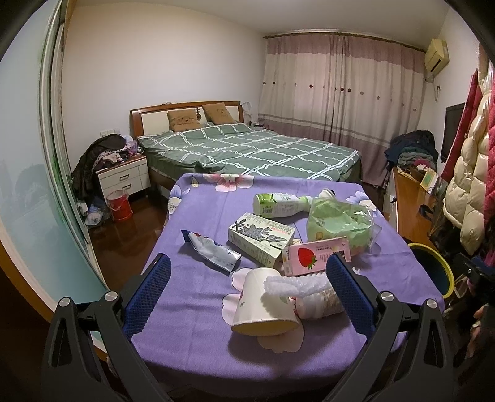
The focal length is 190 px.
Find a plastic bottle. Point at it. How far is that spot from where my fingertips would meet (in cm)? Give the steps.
Where the fingertips would meet: at (245, 253), depth ≈ 13.1 cm
Plastic bottle: at (278, 203), depth ≈ 42.9 cm
Forward = object depth − fingertip depth = 42.9 − 13.1 = 29.8 cm
Right of the fingertips ≈ 7.5 cm
Down from the fingertips ≈ -3.4 cm
Straight-line distance = √(forward² + right² + down²) = √(29.8² + 7.5² + (-3.4)²) = 30.9 cm
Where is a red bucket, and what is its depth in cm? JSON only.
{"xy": [119, 203], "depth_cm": 149.3}
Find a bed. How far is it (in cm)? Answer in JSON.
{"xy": [247, 148], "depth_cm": 176.5}
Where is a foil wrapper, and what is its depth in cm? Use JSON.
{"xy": [210, 252], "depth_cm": 33.2}
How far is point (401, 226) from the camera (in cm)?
70.6
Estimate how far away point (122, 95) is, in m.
1.611
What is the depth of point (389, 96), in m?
1.892
